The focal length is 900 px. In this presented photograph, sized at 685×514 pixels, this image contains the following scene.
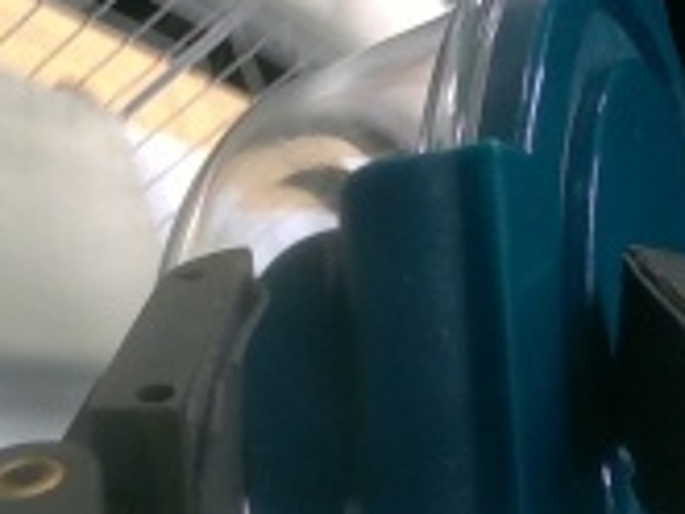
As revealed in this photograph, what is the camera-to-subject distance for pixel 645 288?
97 mm

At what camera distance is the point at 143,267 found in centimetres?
44.1

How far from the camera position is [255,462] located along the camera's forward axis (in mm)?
94

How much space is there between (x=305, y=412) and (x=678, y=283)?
1.64 inches

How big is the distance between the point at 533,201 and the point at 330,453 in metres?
0.033

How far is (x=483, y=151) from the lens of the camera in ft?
0.270

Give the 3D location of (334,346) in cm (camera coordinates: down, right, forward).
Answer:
(0.9, -0.1, 9.3)

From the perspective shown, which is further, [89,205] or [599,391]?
[89,205]

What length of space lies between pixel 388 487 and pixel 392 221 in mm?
25

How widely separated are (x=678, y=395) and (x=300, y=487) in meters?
0.039

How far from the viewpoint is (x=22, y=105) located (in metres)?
0.429

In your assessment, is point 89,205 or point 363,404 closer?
point 363,404

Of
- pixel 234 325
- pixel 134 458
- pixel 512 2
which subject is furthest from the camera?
pixel 512 2

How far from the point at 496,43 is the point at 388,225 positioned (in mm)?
34

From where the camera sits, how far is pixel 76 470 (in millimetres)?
68

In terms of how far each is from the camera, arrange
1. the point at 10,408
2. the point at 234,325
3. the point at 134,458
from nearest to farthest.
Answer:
the point at 134,458 → the point at 234,325 → the point at 10,408

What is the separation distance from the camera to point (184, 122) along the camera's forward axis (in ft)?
1.962

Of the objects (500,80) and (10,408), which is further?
(10,408)

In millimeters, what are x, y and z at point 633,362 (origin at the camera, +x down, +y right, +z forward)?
(12, 33, 102)

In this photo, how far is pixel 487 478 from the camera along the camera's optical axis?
8.2 cm

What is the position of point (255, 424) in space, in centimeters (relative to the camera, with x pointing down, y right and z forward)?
(1.8, -0.9, 9.5)

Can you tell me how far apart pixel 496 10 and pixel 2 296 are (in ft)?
0.959

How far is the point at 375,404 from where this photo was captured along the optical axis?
3.36 inches
